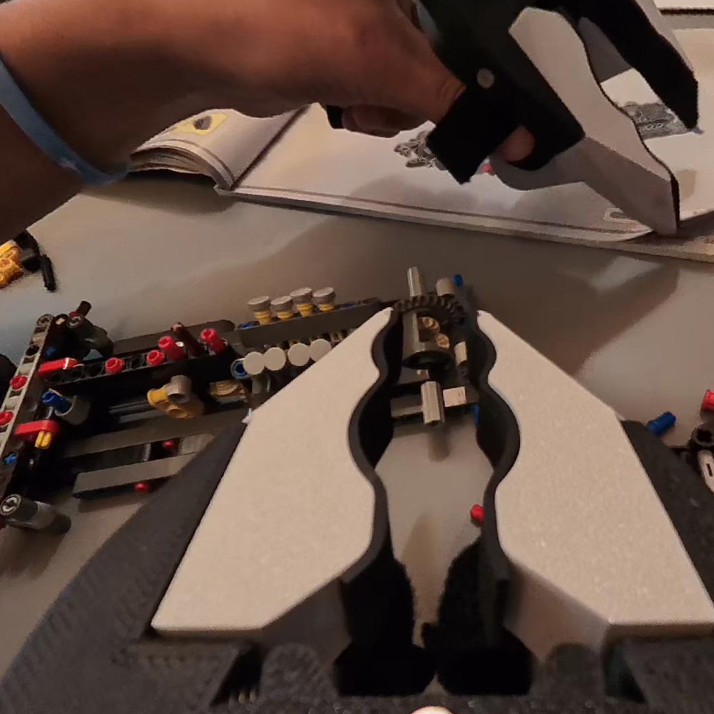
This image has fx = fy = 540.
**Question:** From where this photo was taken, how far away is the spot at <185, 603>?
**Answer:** around 69 mm

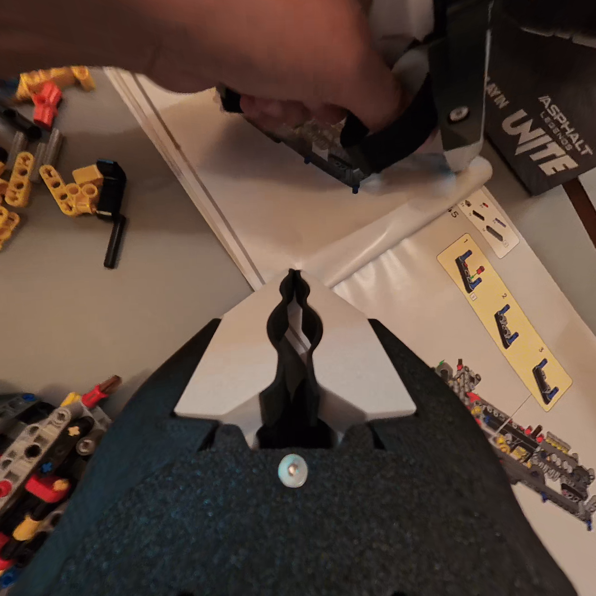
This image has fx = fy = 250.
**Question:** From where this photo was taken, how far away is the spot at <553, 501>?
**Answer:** around 166 mm

